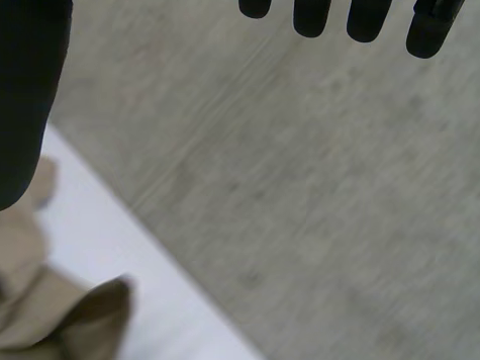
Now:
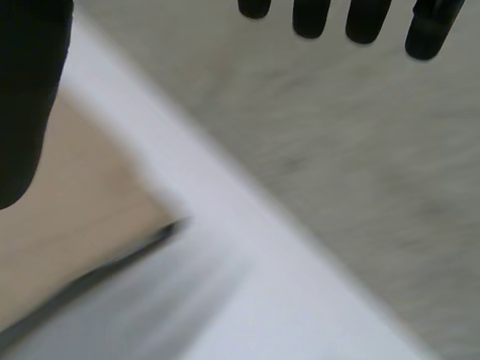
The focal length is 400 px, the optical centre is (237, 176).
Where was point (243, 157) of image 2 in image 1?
[200, 268]
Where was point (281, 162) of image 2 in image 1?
[240, 276]
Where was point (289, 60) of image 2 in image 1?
[252, 173]
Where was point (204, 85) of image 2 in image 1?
[164, 191]
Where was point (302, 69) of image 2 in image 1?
[265, 183]
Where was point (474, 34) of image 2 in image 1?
[428, 162]
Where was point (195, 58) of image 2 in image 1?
[157, 164]
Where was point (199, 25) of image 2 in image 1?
[164, 133]
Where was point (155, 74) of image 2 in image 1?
[114, 176]
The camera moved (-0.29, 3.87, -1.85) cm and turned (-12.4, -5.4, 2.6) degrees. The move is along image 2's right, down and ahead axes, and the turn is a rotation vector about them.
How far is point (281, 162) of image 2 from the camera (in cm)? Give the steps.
Same point in image 1: (240, 276)
Lens distortion: small
Without the rotation = (240, 276) rotated by (12.4, 5.4, -2.6) degrees = (280, 187)
Disparity in y = 187 − 162 = 25 px
Pixels from centre = 187 − 176 = 11 px
Depth = (focal length × move down − pixels from centre × move ahead) ÷ disparity = (400 × 3.87 − 11 × (-1.85)) ÷ 25 = (1548 − (-20.35)) ÷ 25 = 1568.35 ÷ 25 = 62.7 cm
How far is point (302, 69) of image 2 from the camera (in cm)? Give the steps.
Same point in image 1: (265, 183)
Lens distortion: small
Without the rotation = (265, 183) rotated by (12.4, 5.4, -2.6) degrees = (303, 93)
Disparity in y = 93 − 69 = 24 px
Pixels from centre = 93 − 176 = -83 px
Depth = (focal length × move down − pixels from centre × move ahead) ÷ disparity = (400 × 3.87 − (-83) × (-1.85)) ÷ 24 = (1548 − 153.55) ÷ 24 = 1394.45 ÷ 24 = 58.1 cm
